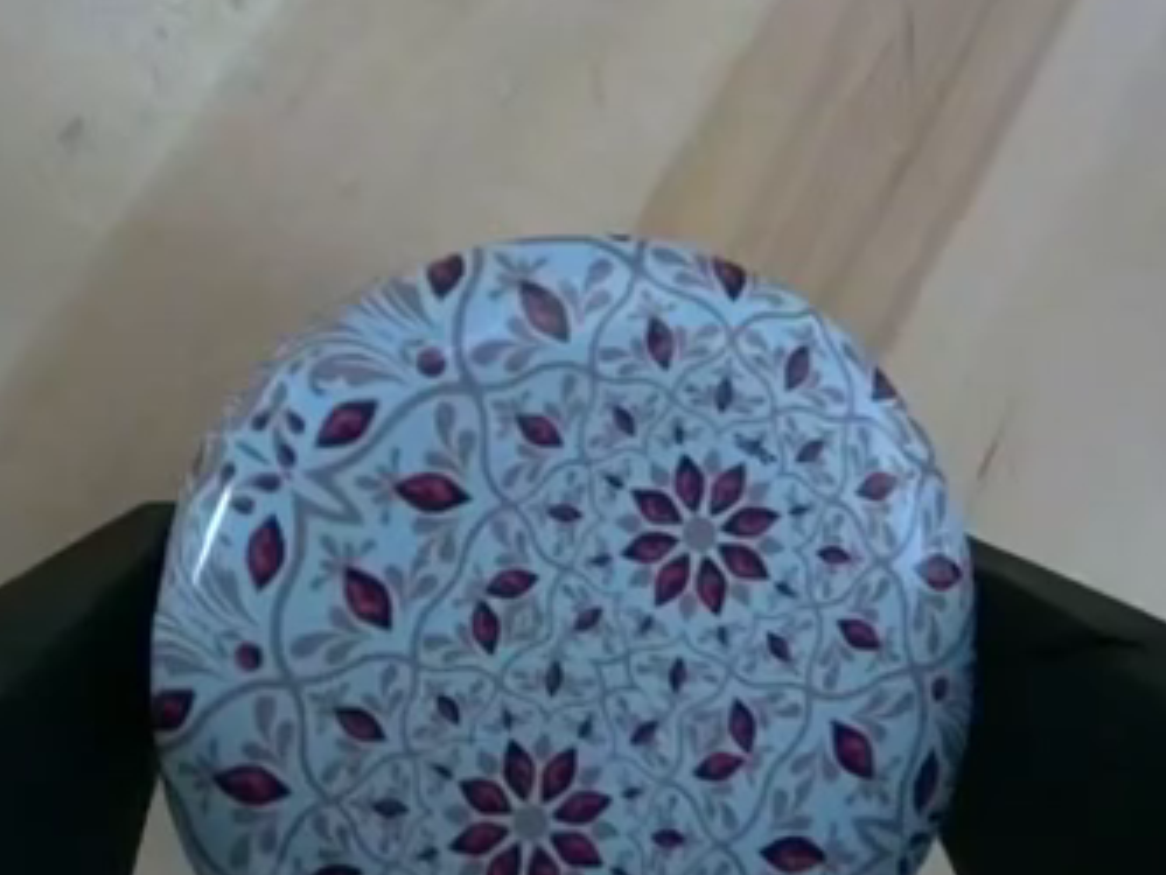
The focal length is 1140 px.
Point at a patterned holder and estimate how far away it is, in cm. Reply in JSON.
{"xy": [561, 628], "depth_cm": 7.9}
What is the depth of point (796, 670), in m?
0.08
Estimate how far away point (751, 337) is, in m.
0.08
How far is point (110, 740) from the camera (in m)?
0.08
